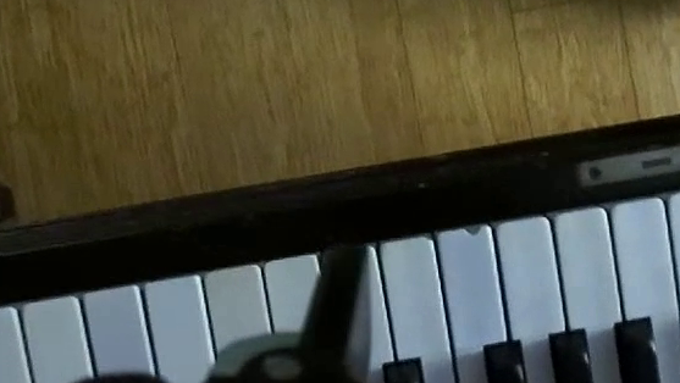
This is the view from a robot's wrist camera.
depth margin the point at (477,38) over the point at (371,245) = 71.6 centimetres
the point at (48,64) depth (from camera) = 112.1 centimetres
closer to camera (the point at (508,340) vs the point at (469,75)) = The point at (508,340)
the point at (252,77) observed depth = 110.1 centimetres
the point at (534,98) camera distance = 108.4 centimetres
